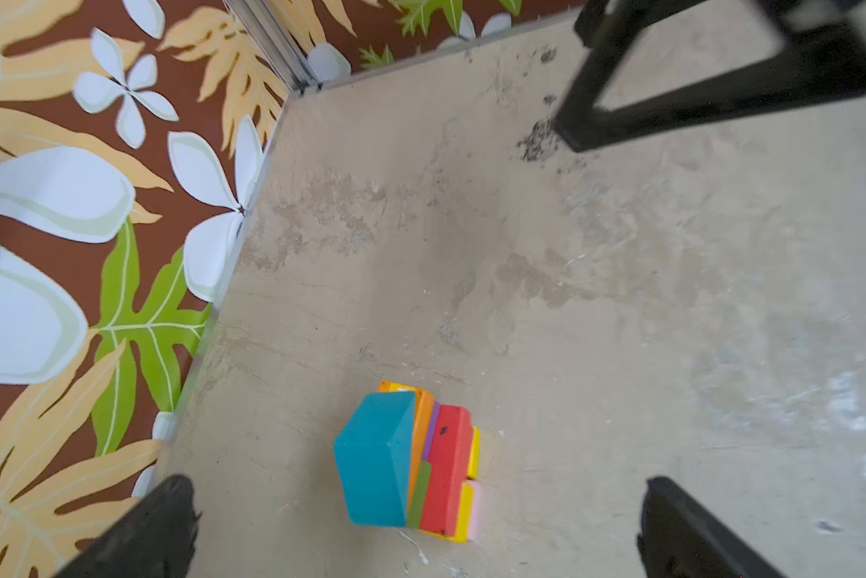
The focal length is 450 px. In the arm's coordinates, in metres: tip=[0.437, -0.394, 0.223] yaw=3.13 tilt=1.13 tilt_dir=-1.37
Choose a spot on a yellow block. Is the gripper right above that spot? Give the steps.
Yellow block: pixel (387, 386)
Where the gripper would land: (568, 562)
Offset right in the picture ≈ -0.069 m
Offset up in the picture ≈ 0.073 m
Picture right, in the arm's axes = (cos(yaw), sin(yaw)) = (cos(3.13), sin(3.13)) = (-1.000, 0.012)
Picture up, in the arm's axes = (-sin(yaw), cos(yaw)) = (-0.012, -1.000)
Move = offset right × picture right + offset up × picture up = -0.069 × (-1.000, 0.012) + 0.073 × (-0.012, -1.000) = (0.068, -0.074) m
Target = tip + move = (0.437, -0.394) + (0.068, -0.074) = (0.505, -0.468) m
Length of the move = √(0.068² + (-0.074)²) = 0.100 m
Lined up (within 0.02 m)? 0.100 ≥ 0.02, so no
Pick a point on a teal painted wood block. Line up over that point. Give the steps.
Teal painted wood block: pixel (374, 443)
Where the gripper would land: (568, 562)
Offset right in the picture ≈ -0.062 m
Offset up in the picture ≈ 0.040 m
Picture right, in the arm's axes = (cos(yaw), sin(yaw)) = (cos(3.13), sin(3.13)) = (-1.000, 0.012)
Picture up, in the arm's axes = (-sin(yaw), cos(yaw)) = (-0.012, -1.000)
Move = offset right × picture right + offset up × picture up = -0.062 × (-1.000, 0.012) + 0.040 × (-0.012, -1.000) = (0.062, -0.041) m
Target = tip + move = (0.437, -0.394) + (0.062, -0.041) = (0.499, -0.435) m
Length of the move = √(0.062² + (-0.041)²) = 0.074 m
Lined up before the move (within 0.02 m)? 0.074 ≥ 0.02, so no
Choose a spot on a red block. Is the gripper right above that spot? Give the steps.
Red block: pixel (454, 431)
Where the gripper would land: (568, 562)
Offset right in the picture ≈ -0.042 m
Offset up in the picture ≈ 0.056 m
Picture right, in the arm's axes = (cos(yaw), sin(yaw)) = (cos(3.13), sin(3.13)) = (-1.000, 0.012)
Picture up, in the arm's axes = (-sin(yaw), cos(yaw)) = (-0.012, -1.000)
Move = offset right × picture right + offset up × picture up = -0.042 × (-1.000, 0.012) + 0.056 × (-0.012, -1.000) = (0.041, -0.057) m
Target = tip + move = (0.437, -0.394) + (0.041, -0.057) = (0.478, -0.451) m
Length of the move = √(0.041² + (-0.057)²) = 0.070 m
Lined up (within 0.02 m)? 0.070 ≥ 0.02, so no
